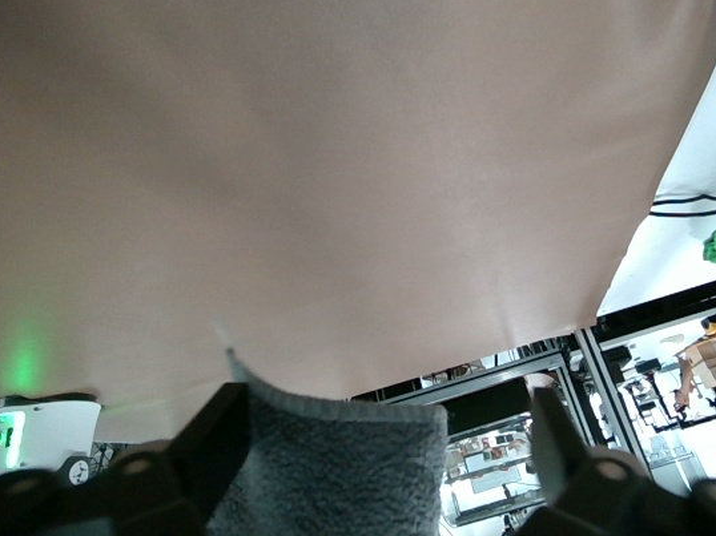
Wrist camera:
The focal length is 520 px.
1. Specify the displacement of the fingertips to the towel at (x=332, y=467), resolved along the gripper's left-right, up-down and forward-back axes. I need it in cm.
2 centimetres left, 1 centimetre down, 2 centimetres back
